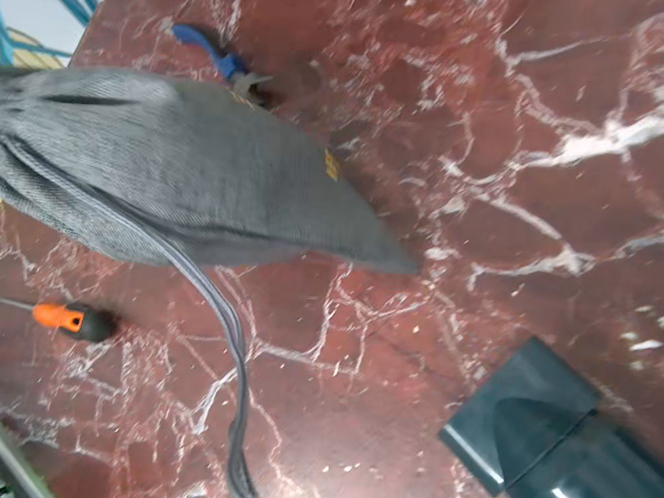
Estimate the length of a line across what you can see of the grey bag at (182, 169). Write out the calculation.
Actual size ≈ 7.0 cm
Opposite edges: (176, 244), (191, 81)
Apparent size = √((191 − 176)² + (244 − 81)²) = 164 px
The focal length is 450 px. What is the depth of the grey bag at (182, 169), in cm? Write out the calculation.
Depth = focal length × actual size ÷ apparent size = 450 × 7.0 ÷ 164 = 19.2 cm
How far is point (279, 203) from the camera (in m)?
0.227
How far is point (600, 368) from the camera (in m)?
0.238
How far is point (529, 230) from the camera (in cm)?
26.8
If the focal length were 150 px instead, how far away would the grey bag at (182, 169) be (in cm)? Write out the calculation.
Depth = focal length × actual size ÷ apparent size = 150 × 7.0 ÷ 164 = 6.4 cm
